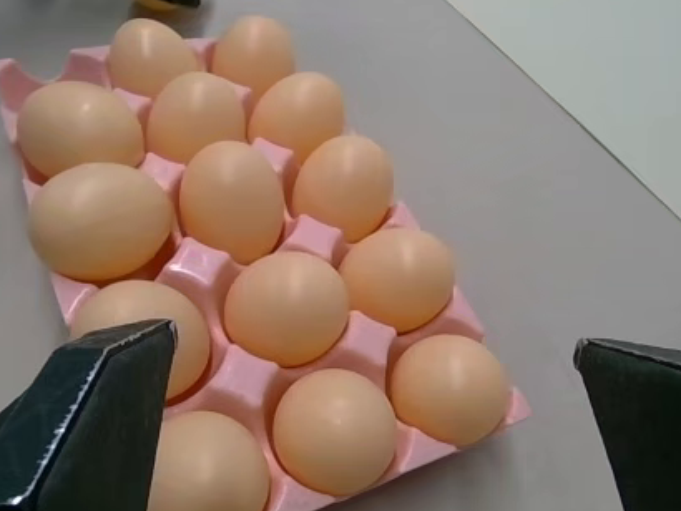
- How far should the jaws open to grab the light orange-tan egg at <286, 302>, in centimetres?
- 4.1 cm
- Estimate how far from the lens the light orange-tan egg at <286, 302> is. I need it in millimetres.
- 216 mm
